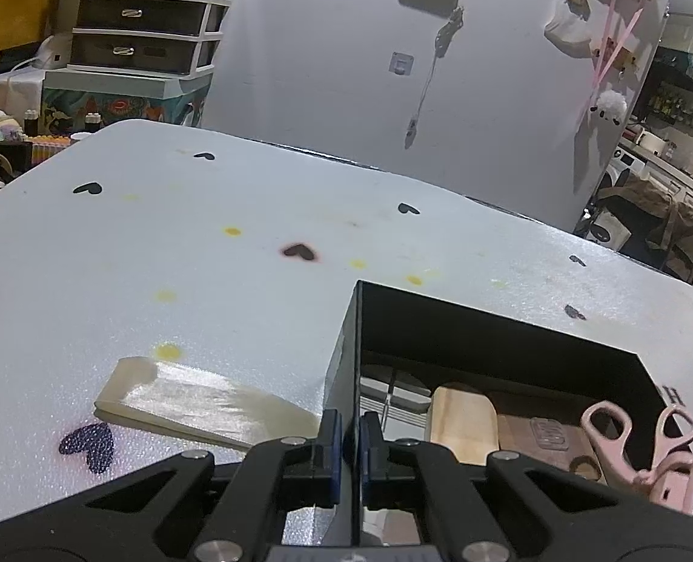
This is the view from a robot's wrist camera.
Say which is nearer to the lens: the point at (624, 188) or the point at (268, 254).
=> The point at (268, 254).
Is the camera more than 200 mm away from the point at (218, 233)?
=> Yep.
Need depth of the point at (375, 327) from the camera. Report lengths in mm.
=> Approximately 241 mm.
